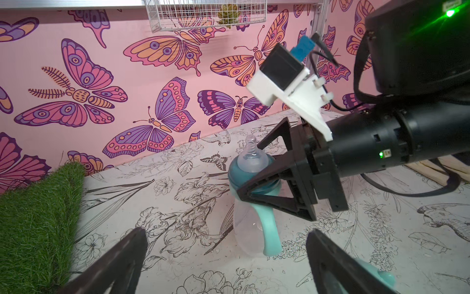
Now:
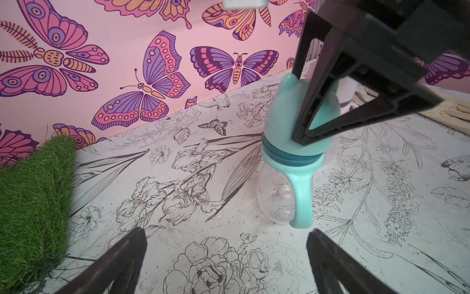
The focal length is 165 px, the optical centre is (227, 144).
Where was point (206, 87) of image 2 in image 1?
[209, 123]
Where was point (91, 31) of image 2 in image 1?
[116, 76]
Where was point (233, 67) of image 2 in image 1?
[235, 107]
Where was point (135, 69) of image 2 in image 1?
[148, 106]
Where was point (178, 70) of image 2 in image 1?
[186, 108]
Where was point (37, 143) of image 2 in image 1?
[50, 168]
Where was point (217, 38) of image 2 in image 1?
[222, 84]
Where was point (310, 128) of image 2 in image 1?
moved
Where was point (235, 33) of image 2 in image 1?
[237, 80]
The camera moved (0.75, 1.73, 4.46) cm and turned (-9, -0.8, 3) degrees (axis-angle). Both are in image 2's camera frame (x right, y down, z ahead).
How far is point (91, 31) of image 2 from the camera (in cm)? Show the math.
Match in image 1: (116, 76)
Lens distortion: small, but non-square pixels can throw off triangulation
Depth ≈ 38.9 cm
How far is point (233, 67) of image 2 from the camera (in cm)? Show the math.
Match in image 1: (235, 107)
Lens distortion: small, but non-square pixels can throw off triangulation
Depth ≈ 61.6 cm
